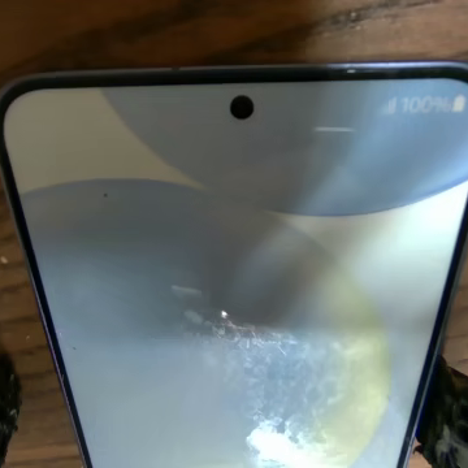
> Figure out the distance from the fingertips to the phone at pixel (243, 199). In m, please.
Roughly 0.048 metres
